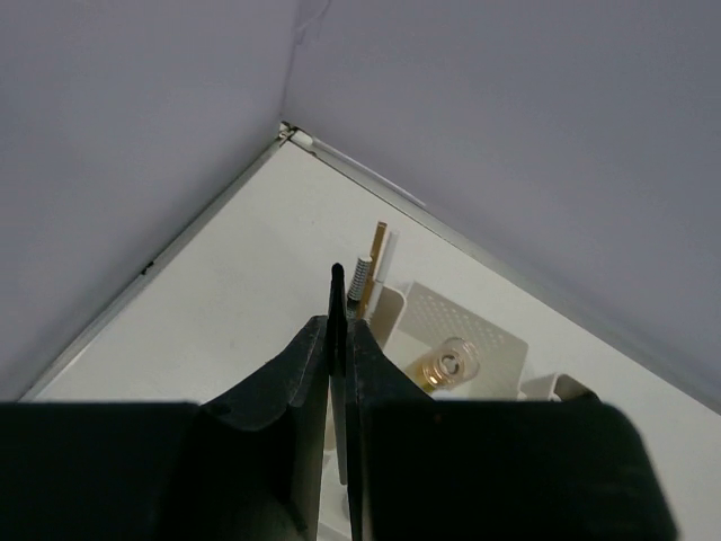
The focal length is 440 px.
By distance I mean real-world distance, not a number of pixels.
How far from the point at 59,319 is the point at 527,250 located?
503 millimetres

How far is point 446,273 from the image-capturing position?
20.33 inches

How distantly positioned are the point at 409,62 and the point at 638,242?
0.962 feet

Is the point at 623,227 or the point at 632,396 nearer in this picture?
the point at 623,227

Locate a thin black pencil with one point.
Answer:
(336, 282)

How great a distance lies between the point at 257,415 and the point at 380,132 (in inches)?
19.07

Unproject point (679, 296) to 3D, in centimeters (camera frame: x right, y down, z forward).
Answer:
(34.8, 2.1, 46.8)

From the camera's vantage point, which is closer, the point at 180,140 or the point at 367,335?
the point at 367,335

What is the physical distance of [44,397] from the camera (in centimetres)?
36.2

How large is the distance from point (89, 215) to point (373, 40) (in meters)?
0.305

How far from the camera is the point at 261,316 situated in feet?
1.439

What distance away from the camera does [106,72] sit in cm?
29.3

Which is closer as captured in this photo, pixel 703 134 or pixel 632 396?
pixel 703 134

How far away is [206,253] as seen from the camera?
0.456 m

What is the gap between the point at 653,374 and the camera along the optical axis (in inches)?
20.82

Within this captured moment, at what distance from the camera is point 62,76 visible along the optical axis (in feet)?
0.869

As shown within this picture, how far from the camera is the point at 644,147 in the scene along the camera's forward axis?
1.213 feet

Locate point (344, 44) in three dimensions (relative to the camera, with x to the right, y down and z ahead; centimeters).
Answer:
(-1.2, -23.8, 44.7)

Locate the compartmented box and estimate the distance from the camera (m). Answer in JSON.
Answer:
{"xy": [453, 312], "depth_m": 0.393}
